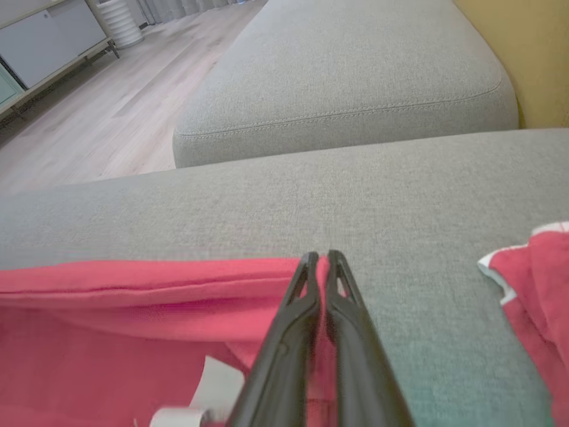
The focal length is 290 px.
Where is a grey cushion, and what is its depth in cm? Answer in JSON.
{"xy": [341, 73], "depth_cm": 43.3}
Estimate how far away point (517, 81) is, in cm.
40.7
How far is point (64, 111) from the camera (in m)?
1.784
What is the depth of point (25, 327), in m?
0.178
